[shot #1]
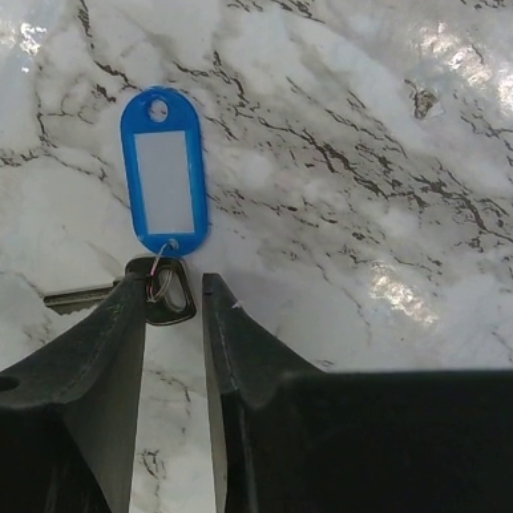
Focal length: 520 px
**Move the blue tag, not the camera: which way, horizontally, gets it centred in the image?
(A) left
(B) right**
(B)

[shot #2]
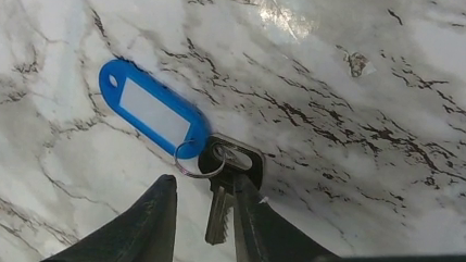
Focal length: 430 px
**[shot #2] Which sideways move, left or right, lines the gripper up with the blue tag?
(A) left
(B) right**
(A)

